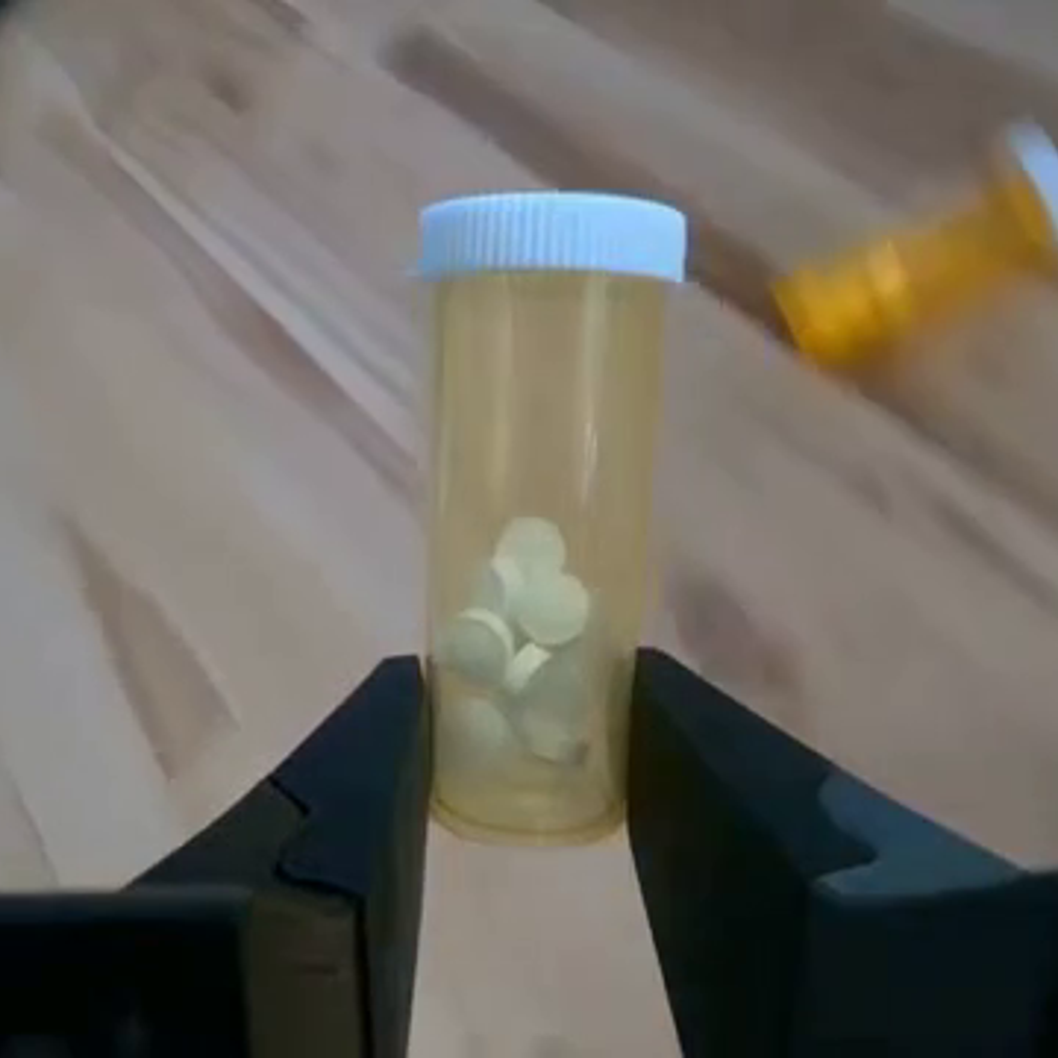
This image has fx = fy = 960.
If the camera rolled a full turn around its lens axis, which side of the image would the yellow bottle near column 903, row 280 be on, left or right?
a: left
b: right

b

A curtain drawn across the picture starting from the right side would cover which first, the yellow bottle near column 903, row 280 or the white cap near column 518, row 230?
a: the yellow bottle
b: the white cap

a

